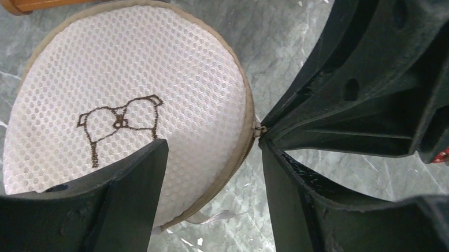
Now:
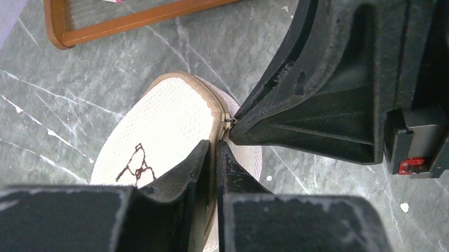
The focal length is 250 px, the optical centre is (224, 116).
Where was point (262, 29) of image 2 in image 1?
[268, 13]
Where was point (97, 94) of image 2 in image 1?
hidden
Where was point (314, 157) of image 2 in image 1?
[319, 154]
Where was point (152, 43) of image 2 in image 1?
hidden
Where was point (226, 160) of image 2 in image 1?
on the gripper
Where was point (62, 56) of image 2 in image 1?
[13, 24]
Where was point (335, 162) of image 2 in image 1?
[340, 160]
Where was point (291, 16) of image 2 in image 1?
[299, 2]
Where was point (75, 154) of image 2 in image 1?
hidden
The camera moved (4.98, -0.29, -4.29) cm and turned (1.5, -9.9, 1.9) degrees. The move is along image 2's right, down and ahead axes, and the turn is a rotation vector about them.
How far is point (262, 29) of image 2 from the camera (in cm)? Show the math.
Same point in image 1: (268, 13)
Lens distortion: small
Corrected for the turn = (268, 13) rotated by (-1.5, 9.9, -1.9) degrees = (310, 14)
Shift in x = 310 - 262 = 48 px
Pixels from centre = 310 - 224 = 86 px
Depth = (focal length * move right - pixels from centre * move ahead) / shift = (250 * 4.98 - 86 * (-4.29)) / 48 = (1245 - (-368.94)) / 48 = 1613.94 / 48 = 33.6 cm
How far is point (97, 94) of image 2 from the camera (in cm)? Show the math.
Same point in image 1: hidden, so can't triangulate
Depth: about 37.4 cm
